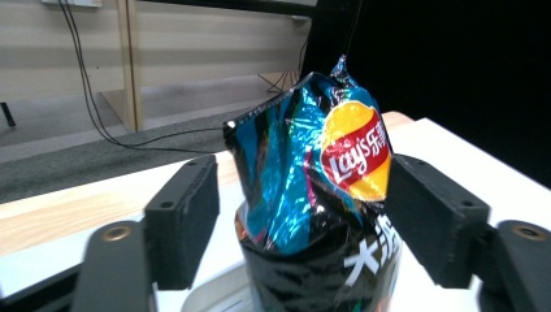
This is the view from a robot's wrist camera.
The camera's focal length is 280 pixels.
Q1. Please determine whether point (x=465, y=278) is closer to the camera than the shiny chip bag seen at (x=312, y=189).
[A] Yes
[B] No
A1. A

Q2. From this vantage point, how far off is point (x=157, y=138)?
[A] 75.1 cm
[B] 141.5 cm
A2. B

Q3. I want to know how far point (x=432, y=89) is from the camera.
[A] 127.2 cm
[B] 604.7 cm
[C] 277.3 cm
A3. A

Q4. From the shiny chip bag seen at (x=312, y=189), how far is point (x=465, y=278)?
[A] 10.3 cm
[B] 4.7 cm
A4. B

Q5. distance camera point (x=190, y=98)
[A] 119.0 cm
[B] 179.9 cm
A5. B

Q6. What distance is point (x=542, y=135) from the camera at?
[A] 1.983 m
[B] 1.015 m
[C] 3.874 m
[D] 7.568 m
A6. B

